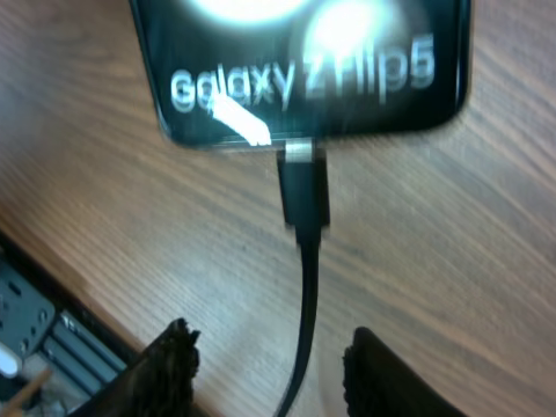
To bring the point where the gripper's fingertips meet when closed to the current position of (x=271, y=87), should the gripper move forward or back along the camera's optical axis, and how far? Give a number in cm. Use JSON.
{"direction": "back", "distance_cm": 1.7}

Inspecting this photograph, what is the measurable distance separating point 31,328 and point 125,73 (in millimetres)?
244

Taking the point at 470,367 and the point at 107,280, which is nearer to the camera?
the point at 470,367

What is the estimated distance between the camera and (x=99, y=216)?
333mm

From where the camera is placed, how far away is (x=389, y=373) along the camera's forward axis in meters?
0.068

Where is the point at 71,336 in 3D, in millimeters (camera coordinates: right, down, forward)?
(-186, 115, 336)

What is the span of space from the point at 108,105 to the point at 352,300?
0.844 feet

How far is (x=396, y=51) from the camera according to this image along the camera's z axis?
0.070 m

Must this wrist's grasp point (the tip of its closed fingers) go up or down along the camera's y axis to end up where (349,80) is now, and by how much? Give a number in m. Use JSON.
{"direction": "up", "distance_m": 0.059}

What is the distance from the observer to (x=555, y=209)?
0.249m

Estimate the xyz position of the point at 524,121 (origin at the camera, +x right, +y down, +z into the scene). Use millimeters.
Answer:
(163, -58, 247)

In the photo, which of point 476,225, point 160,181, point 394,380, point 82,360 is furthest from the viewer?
point 82,360

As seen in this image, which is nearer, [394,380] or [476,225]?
[394,380]

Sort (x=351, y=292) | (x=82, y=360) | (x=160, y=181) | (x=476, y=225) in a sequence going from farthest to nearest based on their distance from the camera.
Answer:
(x=82, y=360) > (x=160, y=181) > (x=351, y=292) > (x=476, y=225)

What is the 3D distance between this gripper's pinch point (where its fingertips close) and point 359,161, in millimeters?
202

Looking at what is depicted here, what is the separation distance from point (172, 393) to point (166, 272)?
266 millimetres

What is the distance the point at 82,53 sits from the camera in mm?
316

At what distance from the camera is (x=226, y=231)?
0.307m

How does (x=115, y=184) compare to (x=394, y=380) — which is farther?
(x=115, y=184)

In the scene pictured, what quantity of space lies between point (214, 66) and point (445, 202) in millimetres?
229

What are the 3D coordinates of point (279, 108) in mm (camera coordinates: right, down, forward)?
(0, -21, 79)

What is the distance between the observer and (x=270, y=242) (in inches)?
11.78

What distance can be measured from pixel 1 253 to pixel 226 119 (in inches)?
13.91

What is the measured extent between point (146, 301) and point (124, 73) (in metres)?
0.197

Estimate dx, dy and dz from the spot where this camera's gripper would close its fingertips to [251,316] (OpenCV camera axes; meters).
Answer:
(-0.021, 0.055, 0.217)

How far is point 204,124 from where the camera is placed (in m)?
0.086

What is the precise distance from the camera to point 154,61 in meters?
0.083
